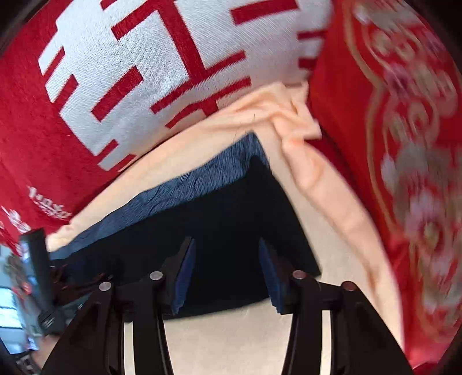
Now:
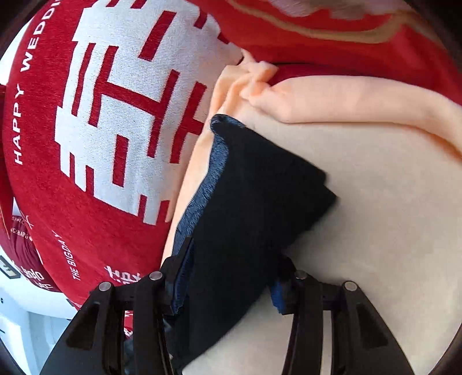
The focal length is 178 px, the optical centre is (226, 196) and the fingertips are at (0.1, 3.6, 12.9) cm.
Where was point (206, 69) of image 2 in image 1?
[264, 72]
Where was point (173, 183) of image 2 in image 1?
[150, 143]
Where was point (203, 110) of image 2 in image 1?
[228, 99]
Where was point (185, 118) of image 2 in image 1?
[211, 98]
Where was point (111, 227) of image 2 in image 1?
[60, 154]
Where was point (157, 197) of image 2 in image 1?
[128, 149]
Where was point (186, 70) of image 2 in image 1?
[251, 61]
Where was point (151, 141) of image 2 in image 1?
[165, 99]
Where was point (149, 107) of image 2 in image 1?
[192, 66]
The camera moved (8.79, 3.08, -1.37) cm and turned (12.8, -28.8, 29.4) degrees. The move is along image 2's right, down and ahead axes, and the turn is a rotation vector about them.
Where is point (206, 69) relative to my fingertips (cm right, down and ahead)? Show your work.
Same point in image 1: (264, 72)
Lens distortion: significant, but it mostly cancels in the depth
Corrected for the turn = (264, 72) rotated by (-12.8, 28.8, -29.4) degrees = (295, 85)
Disparity in x = 295 - 206 = 89 px
Pixels from centre = 295 - 226 = 69 px
Depth = (focal length * move right - pixels from centre * move ahead) / disparity = (178 * 8.79 - 69 * (-1.37)) / 89 = (1564.62 - (-94.53)) / 89 = 1659.15 / 89 = 18.6 cm
Right of the camera ~ -2.7 cm
Down from the camera ~ -16.5 cm
From the fingertips = (right, down, depth) - fingertips = (-2.7, -16.5, 18.6) - (0.1, 3.6, 12.9) = (-2.8, -20.1, 5.7) cm
Would closing now pinch that exact spot? no
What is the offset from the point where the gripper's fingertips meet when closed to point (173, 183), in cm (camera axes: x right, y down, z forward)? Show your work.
Same point in image 1: (150, 143)
Lens distortion: significant, but it mostly cancels in the depth
Corrected for the turn = (150, 143) rotated by (-12.8, 28.8, -29.4) degrees = (237, 204)
Disparity in x = 237 - 173 = 64 px
Pixels from centre = 237 - 226 = 11 px
Depth = (focal length * move right - pixels from centre * move ahead) / disparity = (178 * 8.79 - 11 * (-1.37)) / 64 = (1564.62 - (-15.07)) / 64 = 1579.69 / 64 = 24.7 cm
Right of the camera ~ -7.7 cm
Down from the camera ~ -1.9 cm
From the fingertips = (right, down, depth) - fingertips = (-7.7, -1.9, 24.7) - (0.1, 3.6, 12.9) = (-7.8, -5.5, 11.8) cm
Would closing now pinch that exact spot? no
